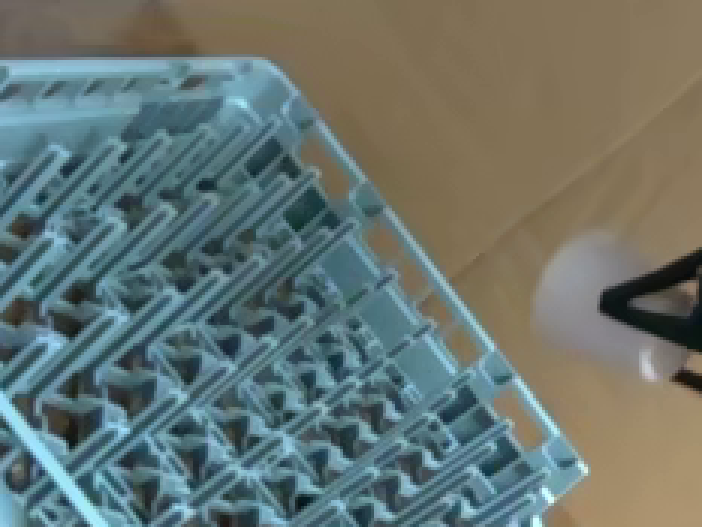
(1) Which is the far one, the spot at pixel (263, 408) or the spot at pixel (546, 450)?
Solution: The spot at pixel (546, 450)
(2) How far away from the viewer does the spot at pixel (450, 34) sit?
Solution: About 936 millimeters
(3) Figure out whether the spot at pixel (444, 170) or the spot at pixel (67, 218) is nearer the camera.
Solution: The spot at pixel (67, 218)
(4) I'd like the distance from the camera to the spot at pixel (381, 272).
Solution: About 871 millimeters
(5) Check whether the distance from the camera to the spot at pixel (31, 31) is below 1000 millimeters. (Y/N)
Solution: Y
